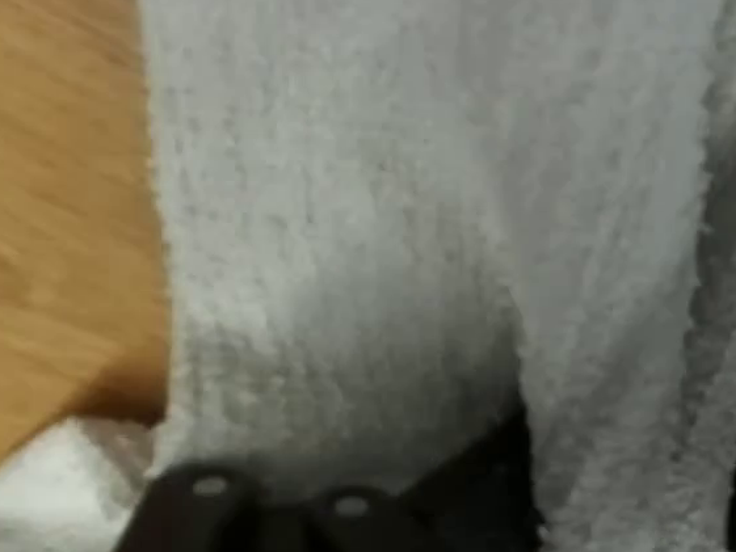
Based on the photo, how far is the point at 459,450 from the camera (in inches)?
5.58

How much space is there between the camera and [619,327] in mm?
126

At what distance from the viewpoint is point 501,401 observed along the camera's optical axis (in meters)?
0.139

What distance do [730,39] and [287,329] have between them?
0.072 m

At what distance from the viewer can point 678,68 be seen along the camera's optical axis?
4.76 inches

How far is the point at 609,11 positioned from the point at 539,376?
0.157 feet

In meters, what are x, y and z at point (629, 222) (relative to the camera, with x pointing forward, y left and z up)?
(0.124, -0.034, 0.007)

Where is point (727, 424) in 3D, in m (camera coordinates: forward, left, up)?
(0.132, -0.051, -0.021)

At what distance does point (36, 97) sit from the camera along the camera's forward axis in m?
0.144

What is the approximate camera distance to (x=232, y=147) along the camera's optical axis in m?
0.135

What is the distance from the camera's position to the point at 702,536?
0.133 metres

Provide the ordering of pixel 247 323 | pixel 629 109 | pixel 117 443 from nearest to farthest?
pixel 629 109 < pixel 247 323 < pixel 117 443

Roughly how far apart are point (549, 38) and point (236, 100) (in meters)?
0.043

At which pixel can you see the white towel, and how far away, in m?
[417,151], 0.132 m

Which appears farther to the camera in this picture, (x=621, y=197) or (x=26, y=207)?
(x=26, y=207)

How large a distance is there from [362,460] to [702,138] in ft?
0.218

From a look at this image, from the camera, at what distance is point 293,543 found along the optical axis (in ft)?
0.370
